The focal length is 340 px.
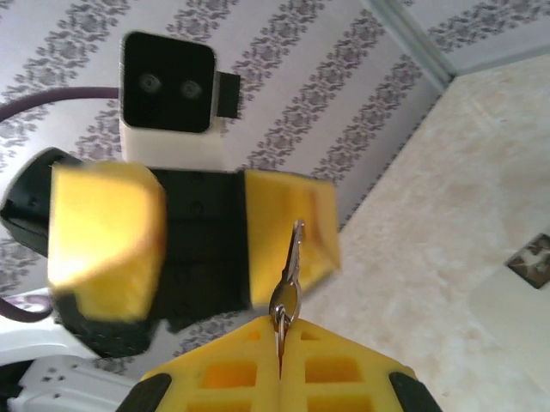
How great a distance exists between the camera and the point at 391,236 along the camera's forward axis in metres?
0.567

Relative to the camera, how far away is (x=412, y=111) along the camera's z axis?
30.78 inches

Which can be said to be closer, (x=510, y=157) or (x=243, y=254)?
(x=243, y=254)

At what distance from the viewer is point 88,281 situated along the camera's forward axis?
0.085m

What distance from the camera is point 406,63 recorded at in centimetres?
75.8

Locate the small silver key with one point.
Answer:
[290, 257]

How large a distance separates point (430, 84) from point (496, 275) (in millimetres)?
630

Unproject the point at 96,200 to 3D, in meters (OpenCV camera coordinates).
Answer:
(-0.044, -0.002, 0.083)

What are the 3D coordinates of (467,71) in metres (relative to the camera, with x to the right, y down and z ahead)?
(0.412, -0.295, 0.714)

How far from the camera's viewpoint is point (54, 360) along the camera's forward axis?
0.391 meters

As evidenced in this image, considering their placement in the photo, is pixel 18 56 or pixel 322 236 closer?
pixel 322 236

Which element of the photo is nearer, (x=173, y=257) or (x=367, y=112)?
(x=173, y=257)

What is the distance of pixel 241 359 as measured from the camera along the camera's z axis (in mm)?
70

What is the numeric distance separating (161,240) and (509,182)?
49.4 centimetres

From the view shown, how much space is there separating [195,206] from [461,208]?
0.443m

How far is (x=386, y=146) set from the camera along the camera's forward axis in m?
0.781

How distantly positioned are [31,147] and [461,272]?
2.324ft

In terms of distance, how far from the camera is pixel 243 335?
0.264 feet
